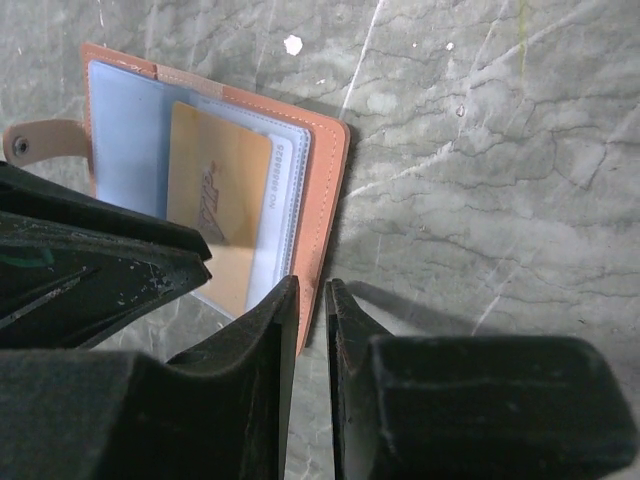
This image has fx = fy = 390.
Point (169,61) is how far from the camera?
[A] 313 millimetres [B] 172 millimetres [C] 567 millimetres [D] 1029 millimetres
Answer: B
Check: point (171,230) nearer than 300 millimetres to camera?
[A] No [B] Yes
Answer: B
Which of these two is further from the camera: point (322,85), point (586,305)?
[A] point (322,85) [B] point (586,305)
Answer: A
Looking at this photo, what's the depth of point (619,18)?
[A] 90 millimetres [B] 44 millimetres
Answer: A
